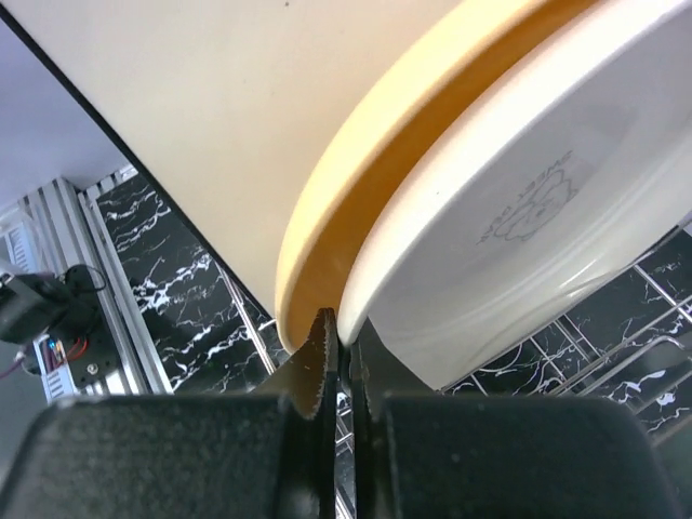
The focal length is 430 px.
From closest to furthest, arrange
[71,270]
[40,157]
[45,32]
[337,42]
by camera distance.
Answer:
[45,32], [337,42], [71,270], [40,157]

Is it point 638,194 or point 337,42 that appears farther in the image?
point 638,194

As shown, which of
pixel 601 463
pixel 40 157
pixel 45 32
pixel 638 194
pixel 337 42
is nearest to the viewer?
pixel 601 463

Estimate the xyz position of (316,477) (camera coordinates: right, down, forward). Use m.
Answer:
(-0.005, 0.029, 0.056)

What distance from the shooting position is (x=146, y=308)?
2.124ft

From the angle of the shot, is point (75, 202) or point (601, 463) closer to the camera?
point (601, 463)

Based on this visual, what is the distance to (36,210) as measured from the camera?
760 millimetres

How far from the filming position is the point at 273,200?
15.6 centimetres

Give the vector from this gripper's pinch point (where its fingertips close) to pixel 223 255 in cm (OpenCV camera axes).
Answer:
(-4.9, -2.3, 1.9)

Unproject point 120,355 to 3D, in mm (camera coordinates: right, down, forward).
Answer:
(-338, 134, 619)

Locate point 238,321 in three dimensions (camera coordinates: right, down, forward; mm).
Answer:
(-163, 83, 615)

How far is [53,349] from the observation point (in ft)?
2.11

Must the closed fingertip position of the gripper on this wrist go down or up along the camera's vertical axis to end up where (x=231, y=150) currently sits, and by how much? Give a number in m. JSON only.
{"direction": "up", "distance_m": 0.057}

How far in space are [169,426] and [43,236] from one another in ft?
2.88

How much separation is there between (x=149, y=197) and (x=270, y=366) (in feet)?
1.25

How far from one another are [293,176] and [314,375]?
0.09 metres

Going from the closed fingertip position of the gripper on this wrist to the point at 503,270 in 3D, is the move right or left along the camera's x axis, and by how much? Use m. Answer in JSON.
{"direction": "right", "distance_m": 0.070}

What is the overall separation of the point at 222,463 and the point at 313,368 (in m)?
0.06

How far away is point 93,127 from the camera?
0.75m

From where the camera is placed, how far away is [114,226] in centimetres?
72.0

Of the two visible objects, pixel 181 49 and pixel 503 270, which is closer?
pixel 181 49

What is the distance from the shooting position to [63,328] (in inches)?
23.37

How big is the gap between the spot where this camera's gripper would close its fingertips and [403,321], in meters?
0.03

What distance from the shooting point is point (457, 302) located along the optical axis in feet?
0.62

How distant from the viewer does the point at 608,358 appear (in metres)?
0.52

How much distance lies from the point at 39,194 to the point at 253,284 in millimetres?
808

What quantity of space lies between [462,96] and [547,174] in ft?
0.23
